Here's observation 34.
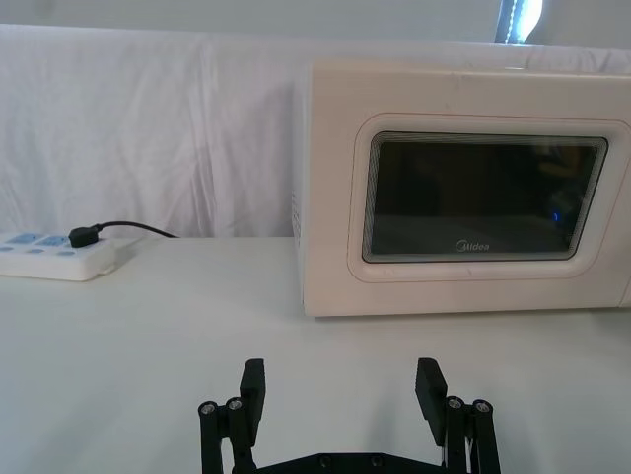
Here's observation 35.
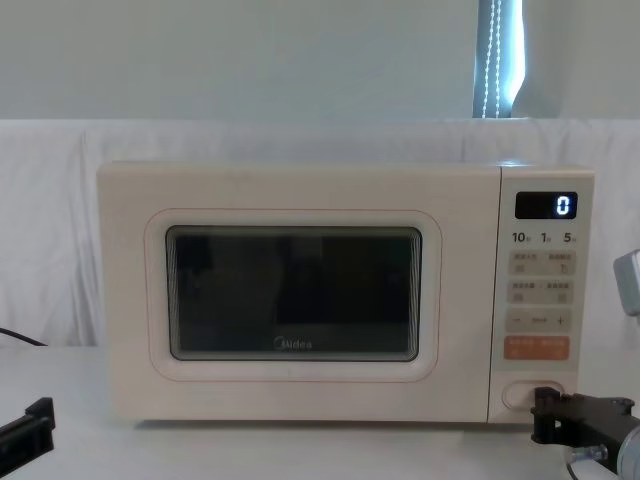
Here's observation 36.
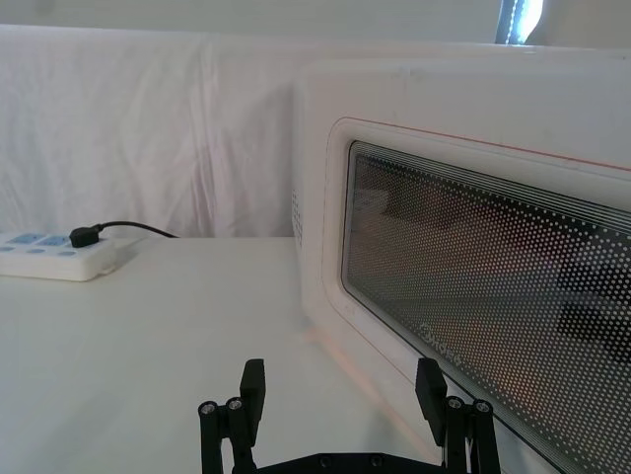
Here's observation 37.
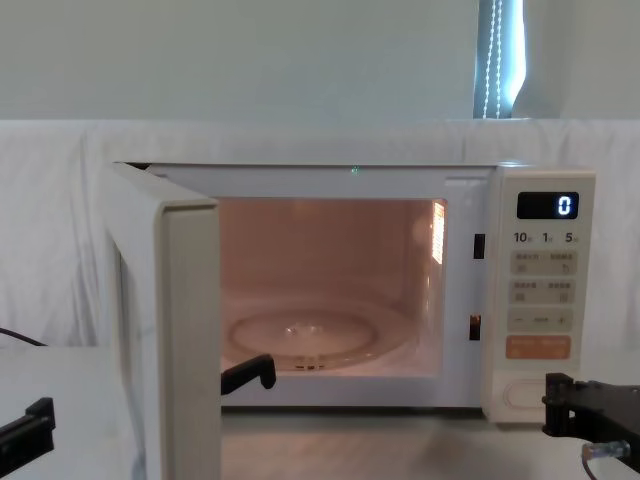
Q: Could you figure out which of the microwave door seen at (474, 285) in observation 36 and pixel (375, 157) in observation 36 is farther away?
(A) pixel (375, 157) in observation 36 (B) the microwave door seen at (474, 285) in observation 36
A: (A) pixel (375, 157) in observation 36
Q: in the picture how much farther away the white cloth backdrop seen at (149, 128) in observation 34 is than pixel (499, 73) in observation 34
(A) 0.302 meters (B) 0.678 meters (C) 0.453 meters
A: (A) 0.302 meters
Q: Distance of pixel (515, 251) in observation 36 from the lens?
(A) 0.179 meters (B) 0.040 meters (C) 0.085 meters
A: (A) 0.179 meters
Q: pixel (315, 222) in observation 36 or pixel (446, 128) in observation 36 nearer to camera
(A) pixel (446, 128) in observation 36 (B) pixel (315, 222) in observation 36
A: (A) pixel (446, 128) in observation 36
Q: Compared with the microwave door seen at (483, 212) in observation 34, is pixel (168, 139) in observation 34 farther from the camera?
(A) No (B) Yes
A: (B) Yes
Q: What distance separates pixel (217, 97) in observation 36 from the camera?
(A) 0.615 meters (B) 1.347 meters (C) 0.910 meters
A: (A) 0.615 meters
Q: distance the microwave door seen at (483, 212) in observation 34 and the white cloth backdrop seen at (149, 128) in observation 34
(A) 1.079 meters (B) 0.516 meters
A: (B) 0.516 meters
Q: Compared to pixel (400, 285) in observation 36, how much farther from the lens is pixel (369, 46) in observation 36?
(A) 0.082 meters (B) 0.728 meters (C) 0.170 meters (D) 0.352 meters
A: (D) 0.352 meters
